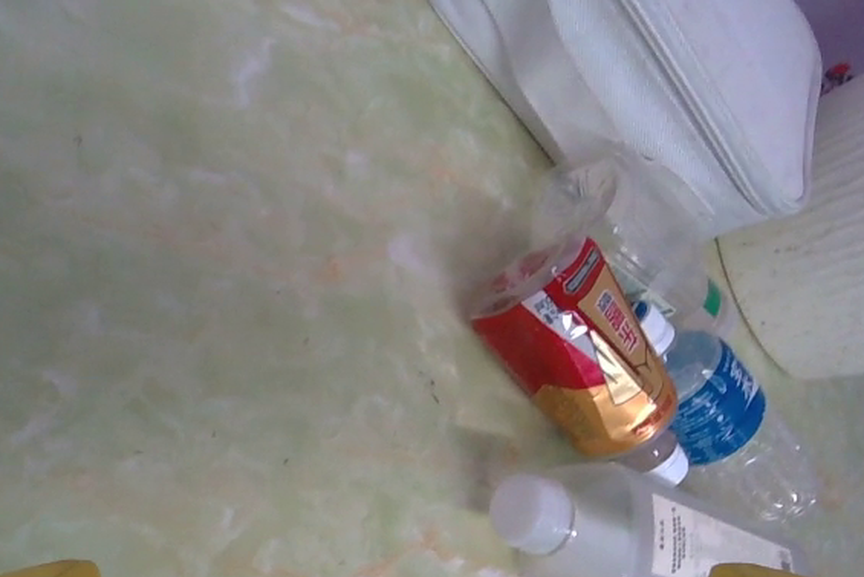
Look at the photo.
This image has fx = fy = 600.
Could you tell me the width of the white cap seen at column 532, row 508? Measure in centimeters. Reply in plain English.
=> The white cap seen at column 532, row 508 measures 3.2 cm across.
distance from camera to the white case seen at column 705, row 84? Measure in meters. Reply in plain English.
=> Seen from the camera, the white case seen at column 705, row 84 lies at a depth of 0.292 m.
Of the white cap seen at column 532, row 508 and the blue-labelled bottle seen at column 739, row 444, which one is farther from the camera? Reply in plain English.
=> Checking the blue-labelled bottle seen at column 739, row 444 against the white cap seen at column 532, row 508, the farther from the camera turns out to be the blue-labelled bottle.
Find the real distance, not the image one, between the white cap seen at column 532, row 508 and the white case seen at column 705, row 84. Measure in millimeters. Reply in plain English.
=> The real-world distance between the white cap seen at column 532, row 508 and the white case seen at column 705, row 84 is approximately 225 mm.
